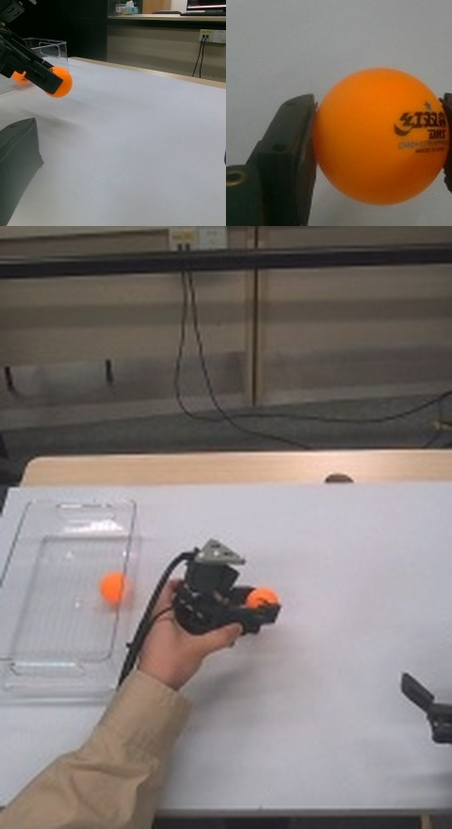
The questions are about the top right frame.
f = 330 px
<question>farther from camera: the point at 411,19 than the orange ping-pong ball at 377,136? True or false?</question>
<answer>true</answer>
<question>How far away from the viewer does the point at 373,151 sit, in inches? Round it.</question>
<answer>3 in</answer>
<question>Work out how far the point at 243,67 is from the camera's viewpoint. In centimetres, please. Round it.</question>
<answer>18 cm</answer>
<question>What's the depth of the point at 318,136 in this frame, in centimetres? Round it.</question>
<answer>8 cm</answer>
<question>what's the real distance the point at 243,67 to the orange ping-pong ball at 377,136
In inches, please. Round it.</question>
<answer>5 in</answer>
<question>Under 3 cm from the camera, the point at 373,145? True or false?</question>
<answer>false</answer>
